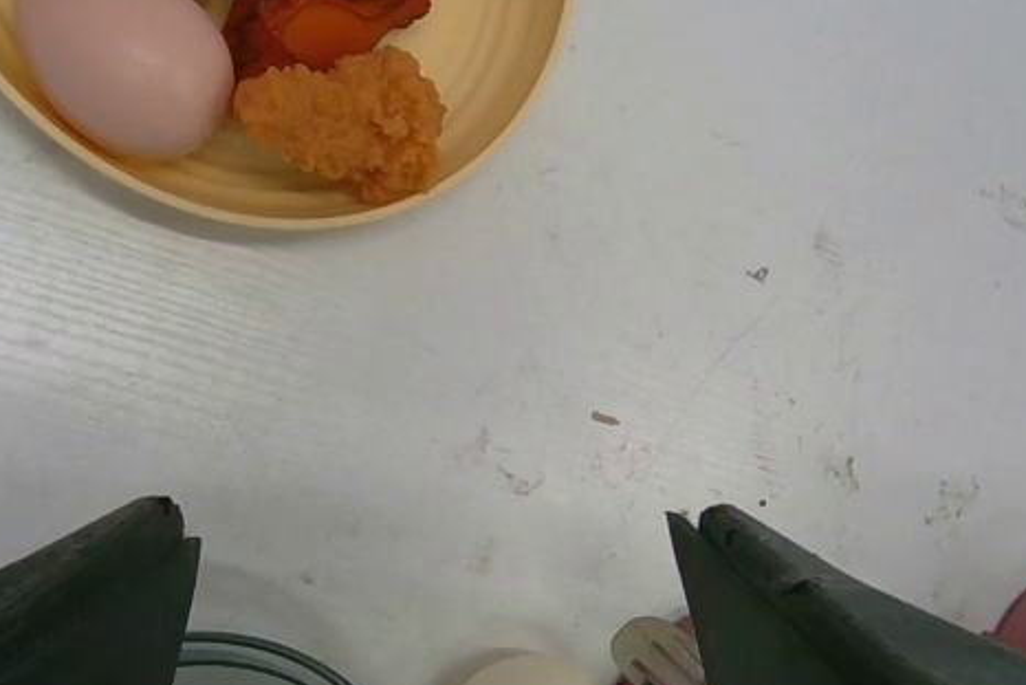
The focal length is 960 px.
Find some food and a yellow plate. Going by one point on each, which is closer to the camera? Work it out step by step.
Food: at (348, 120), depth ≈ 26.8 cm
Yellow plate: at (485, 38), depth ≈ 32.3 cm
Comparison: 26.8 < 32.3
Answer: food
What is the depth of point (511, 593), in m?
0.344
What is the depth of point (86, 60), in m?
0.244
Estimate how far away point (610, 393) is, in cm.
35.8
